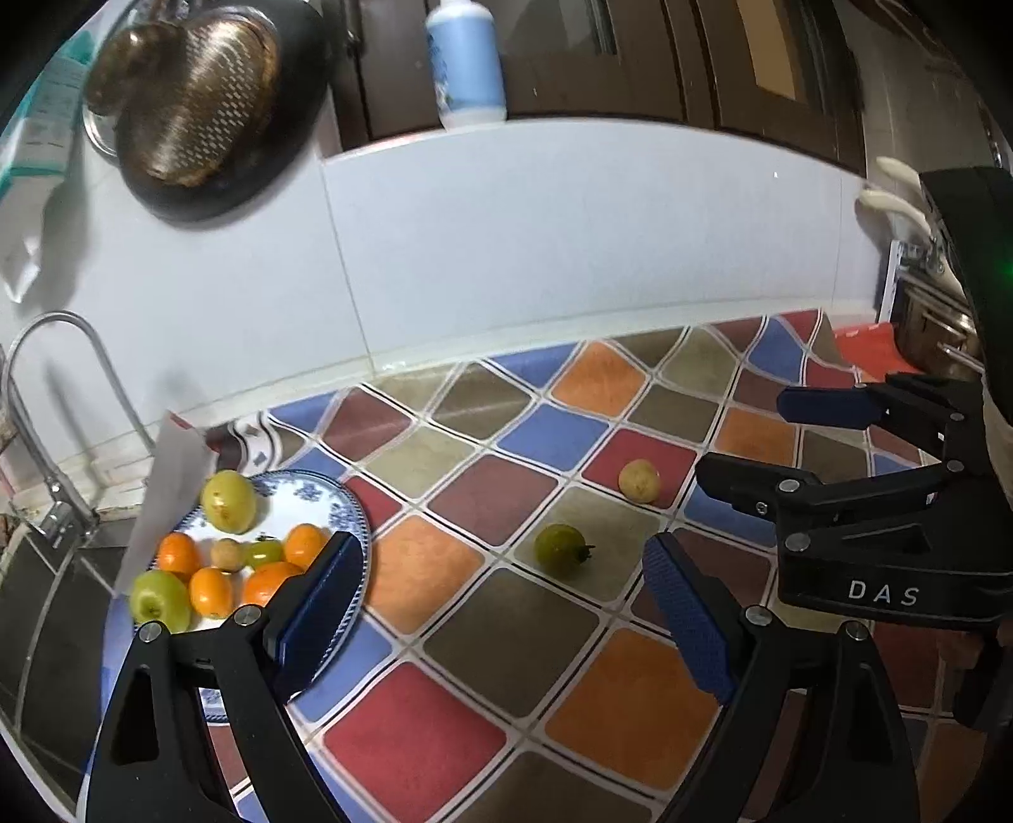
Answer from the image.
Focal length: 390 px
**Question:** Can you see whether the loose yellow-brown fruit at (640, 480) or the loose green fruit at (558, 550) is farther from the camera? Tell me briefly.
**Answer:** The loose yellow-brown fruit lies farther out.

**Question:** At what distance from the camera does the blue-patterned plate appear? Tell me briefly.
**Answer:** Looks like 25.3 centimeters.

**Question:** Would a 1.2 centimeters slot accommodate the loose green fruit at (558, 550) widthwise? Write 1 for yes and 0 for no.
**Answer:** 0

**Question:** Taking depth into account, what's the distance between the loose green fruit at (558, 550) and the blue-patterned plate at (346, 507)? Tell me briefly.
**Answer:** Estimated: 15.0 centimeters.

